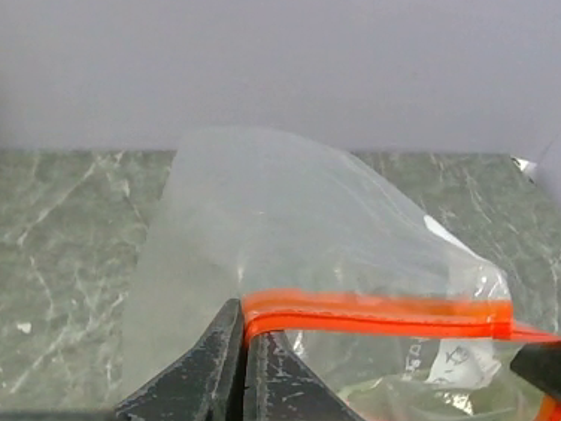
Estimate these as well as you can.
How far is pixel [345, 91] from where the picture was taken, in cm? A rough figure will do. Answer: 82 cm.
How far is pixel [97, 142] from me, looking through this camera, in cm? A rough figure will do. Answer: 76 cm.
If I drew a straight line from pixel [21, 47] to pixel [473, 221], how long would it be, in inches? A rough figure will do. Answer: 25 in.
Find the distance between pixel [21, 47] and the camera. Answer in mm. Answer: 641 mm.
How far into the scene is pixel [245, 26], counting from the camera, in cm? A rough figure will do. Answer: 70 cm.
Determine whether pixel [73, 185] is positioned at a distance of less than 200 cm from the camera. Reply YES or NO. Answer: YES.
